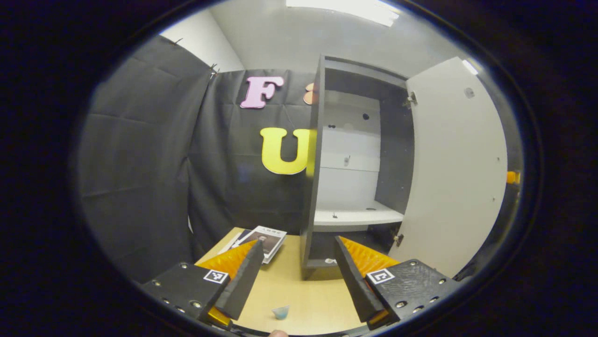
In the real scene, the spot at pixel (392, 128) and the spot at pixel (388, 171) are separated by 23.5 centimetres, point to point.
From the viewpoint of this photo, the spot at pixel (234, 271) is 8.0 centimetres away.
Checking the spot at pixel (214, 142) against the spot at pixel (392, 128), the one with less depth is the spot at pixel (392, 128).
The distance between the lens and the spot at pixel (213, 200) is 89.5 centimetres.
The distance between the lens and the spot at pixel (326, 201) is 73.6 centimetres.
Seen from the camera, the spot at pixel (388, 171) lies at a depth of 62.4 centimetres.
